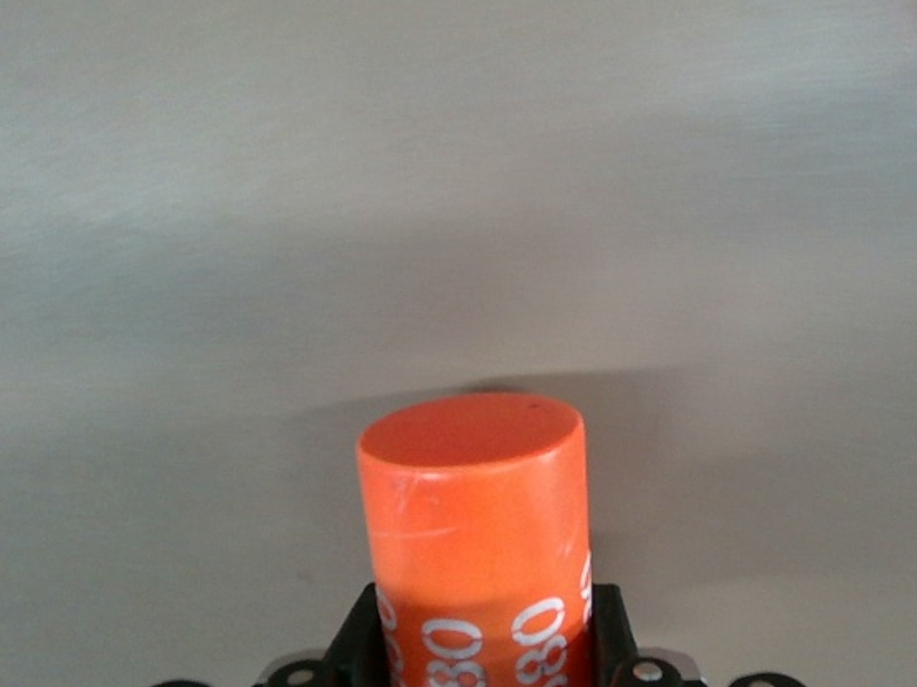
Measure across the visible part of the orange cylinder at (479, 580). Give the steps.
True size ≈ 4.2 cm
Edge pixels: (377, 585), (590, 575)
Size in the image = √((590 − 377)² + (585 − 575)²) = 213 px
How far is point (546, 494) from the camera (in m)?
0.117
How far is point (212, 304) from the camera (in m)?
0.158
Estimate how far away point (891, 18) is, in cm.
14.0
